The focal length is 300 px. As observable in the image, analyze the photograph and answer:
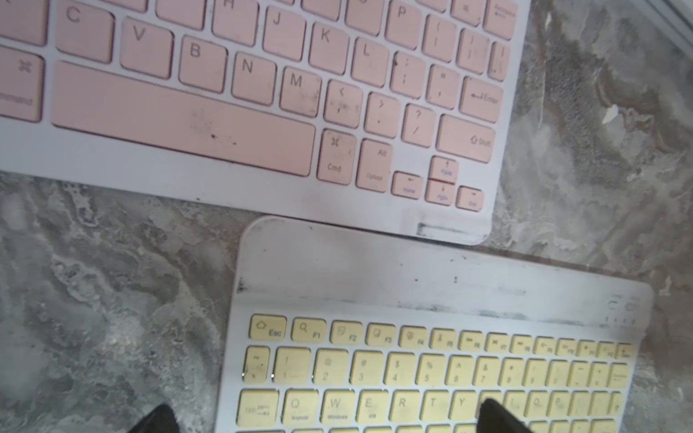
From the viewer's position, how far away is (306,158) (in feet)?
0.381

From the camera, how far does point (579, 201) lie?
0.170 m

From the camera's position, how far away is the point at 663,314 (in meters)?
0.201

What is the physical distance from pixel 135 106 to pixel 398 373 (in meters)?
0.140

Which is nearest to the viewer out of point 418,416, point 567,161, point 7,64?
point 7,64

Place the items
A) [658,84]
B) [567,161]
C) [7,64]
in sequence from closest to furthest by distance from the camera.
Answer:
[7,64] < [567,161] < [658,84]

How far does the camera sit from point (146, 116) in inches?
3.85

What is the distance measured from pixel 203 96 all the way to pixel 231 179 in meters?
0.027

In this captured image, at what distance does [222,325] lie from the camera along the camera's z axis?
0.360ft

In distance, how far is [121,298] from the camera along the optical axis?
9.8cm

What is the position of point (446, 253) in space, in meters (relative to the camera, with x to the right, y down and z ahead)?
(0.045, 0.016, 0.140)

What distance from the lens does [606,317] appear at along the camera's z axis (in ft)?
0.596

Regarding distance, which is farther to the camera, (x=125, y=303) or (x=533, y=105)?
(x=533, y=105)

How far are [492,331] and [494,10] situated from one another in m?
0.139

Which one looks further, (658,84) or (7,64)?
(658,84)

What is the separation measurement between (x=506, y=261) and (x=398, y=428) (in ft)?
0.299

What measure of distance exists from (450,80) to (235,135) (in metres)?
0.093

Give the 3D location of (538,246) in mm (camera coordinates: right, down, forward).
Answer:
(98, 15, 162)

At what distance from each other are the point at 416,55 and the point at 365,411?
14.3cm

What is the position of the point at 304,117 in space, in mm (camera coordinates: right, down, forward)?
(-16, -34, 116)

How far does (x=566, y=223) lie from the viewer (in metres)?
0.168

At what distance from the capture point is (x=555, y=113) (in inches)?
6.39
